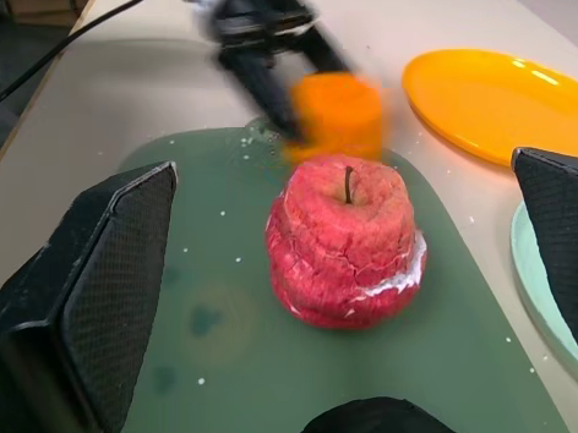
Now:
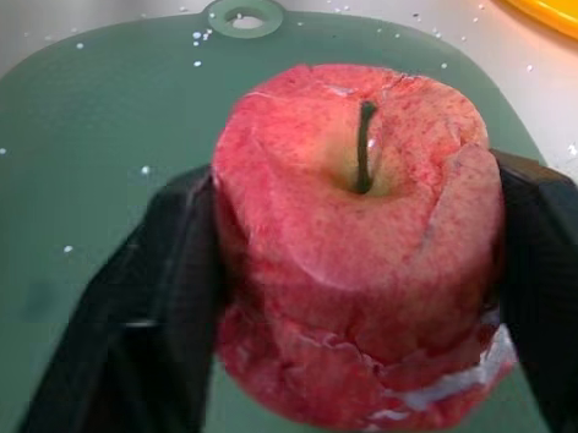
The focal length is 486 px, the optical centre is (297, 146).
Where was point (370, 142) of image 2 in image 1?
[358, 183]
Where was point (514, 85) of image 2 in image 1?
[439, 181]
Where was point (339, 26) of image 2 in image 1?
hidden
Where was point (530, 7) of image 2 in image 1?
[450, 136]
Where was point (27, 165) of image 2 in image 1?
hidden
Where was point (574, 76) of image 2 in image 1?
[476, 179]
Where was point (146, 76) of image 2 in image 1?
[215, 162]
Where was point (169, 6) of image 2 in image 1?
[223, 122]
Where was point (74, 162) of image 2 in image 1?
[178, 207]
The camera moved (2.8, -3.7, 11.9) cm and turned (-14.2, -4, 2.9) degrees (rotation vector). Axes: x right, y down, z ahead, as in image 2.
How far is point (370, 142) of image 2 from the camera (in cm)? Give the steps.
In image 1: (358, 183)
Lens distortion: small
With the camera's turn undone = (358, 183) rotated by (14.2, 4, -2.9) degrees = (393, 57)
Disparity in y = 57 - 142 = -85 px
Pixels from centre = 57 - 146 = -89 px
Depth = (focal length * move down - pixels from centre * move ahead) / disparity = (486 * (-3.7) - (-89) * 11.9) / (-85) = (-1798.2 - (-1059.1)) / (-85) = -739.1 / (-85) = 8.7 cm
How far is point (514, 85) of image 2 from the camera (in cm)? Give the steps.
In image 1: (439, 181)
Lens distortion: small
With the camera's turn undone = (439, 181) rotated by (14.2, 4, -2.9) degrees = (478, 51)
Disparity in x = 478 - 514 = -36 px
Pixels from centre = 478 - 297 = 181 px
Depth = (focal length * move right - pixels from centre * move ahead) / disparity = (486 * 2.8 - 181 * 11.9) / (-36) = (1360.8 - 2153.9) / (-36) = -793.1 / (-36) = 22.0 cm
